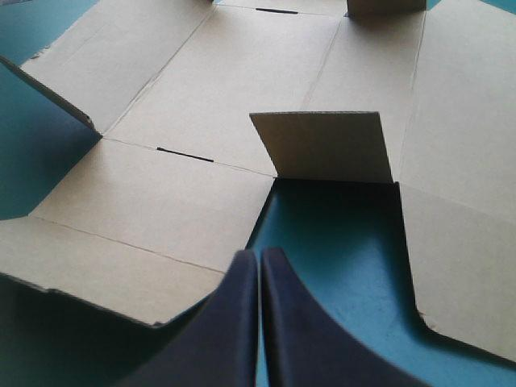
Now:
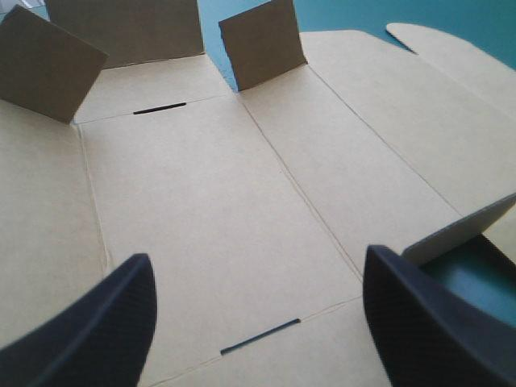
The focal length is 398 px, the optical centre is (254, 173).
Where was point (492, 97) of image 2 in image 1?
out of view
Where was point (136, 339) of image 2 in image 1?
on the gripper
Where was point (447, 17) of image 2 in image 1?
out of view
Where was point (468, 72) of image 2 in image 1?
out of view
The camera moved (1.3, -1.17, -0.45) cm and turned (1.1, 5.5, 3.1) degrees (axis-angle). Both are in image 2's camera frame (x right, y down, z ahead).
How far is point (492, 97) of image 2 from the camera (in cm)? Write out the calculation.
In image 1: out of view, so can't triangulate
Depth ≈ 51.1 cm
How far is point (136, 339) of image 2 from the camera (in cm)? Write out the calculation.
In image 1: it moves with the camera, so can't triangulate
Depth ≈ 10.2 cm
